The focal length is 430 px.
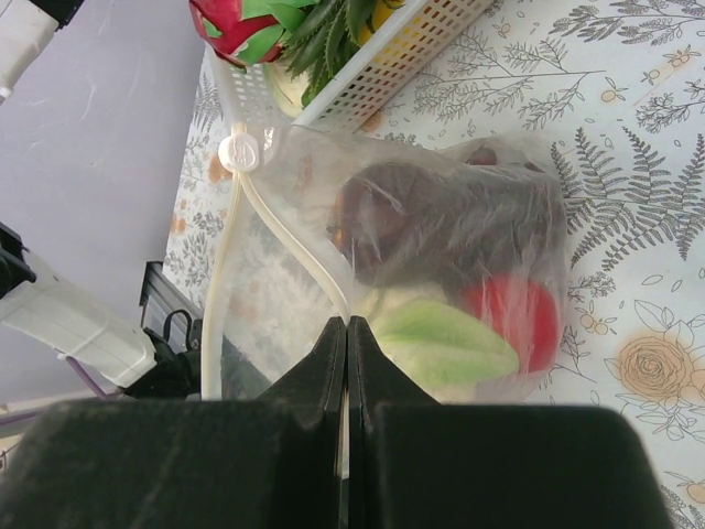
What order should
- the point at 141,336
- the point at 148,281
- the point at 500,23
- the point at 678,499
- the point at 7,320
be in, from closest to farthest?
the point at 678,499 < the point at 500,23 < the point at 7,320 < the point at 141,336 < the point at 148,281

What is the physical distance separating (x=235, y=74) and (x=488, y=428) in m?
0.512

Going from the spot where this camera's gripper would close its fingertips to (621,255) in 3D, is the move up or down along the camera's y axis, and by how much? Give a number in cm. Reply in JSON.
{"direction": "up", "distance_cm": 2.9}

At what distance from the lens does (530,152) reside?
0.339 m

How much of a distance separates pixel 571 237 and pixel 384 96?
218mm

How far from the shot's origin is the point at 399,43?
0.339 m

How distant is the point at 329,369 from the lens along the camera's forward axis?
0.316ft

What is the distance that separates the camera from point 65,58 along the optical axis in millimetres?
628

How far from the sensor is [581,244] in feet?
1.028

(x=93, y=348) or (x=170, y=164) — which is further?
(x=170, y=164)

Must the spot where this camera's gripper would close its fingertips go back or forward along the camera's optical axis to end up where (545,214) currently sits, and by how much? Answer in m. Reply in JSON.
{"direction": "forward", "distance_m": 0.158}

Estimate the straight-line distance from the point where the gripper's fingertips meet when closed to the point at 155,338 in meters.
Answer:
0.503

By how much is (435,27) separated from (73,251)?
699mm

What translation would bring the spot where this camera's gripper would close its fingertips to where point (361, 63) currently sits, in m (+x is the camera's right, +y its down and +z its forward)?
(0.008, -0.173, 0.172)

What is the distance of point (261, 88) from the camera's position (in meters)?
0.481

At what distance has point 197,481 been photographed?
31mm

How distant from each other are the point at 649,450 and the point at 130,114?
2.637ft

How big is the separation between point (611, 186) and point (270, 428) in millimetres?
333

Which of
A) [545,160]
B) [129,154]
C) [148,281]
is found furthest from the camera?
[148,281]

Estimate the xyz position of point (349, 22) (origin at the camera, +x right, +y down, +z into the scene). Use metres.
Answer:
(-0.002, -0.166, 0.289)

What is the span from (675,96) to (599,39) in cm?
6.9

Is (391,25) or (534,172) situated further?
(534,172)

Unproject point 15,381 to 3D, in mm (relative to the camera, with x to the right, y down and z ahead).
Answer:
(-602, 201, 764)

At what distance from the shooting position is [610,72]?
301 mm

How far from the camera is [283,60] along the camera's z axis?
0.416 meters

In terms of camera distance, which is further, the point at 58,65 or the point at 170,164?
the point at 170,164

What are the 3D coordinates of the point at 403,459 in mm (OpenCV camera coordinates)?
(4, 14, 32)
